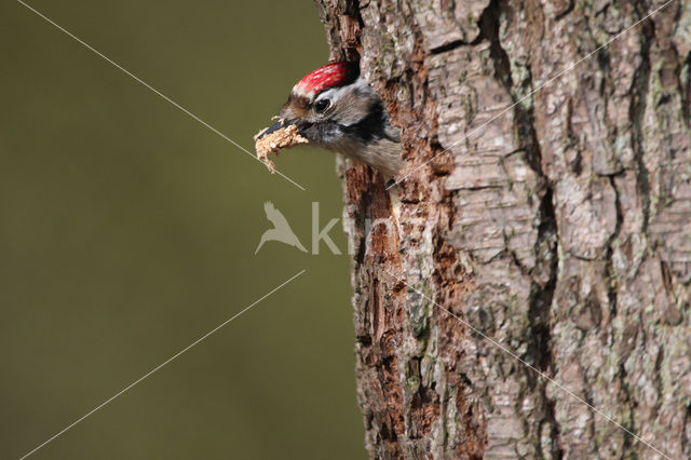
What's the camera's distance to the surface at <544, 201>? No need to be exact. Reply in plain English. Roughly 23 cm.
How far from the camera would you say the surface at <614, 189> is? No need to be exact. Reply in plain English. It's about 23 cm away.
The food in beak is how far from the camera? No need to be exact. Reply in plain English. It's roughly 31 cm from the lens.
Please report the distance between the lens and the surface at <497, 82>. No need to be exact. Reply in plain English. 23 cm or so.
50 cm — is the surface at <610, 349> closer than that to the camera? Yes
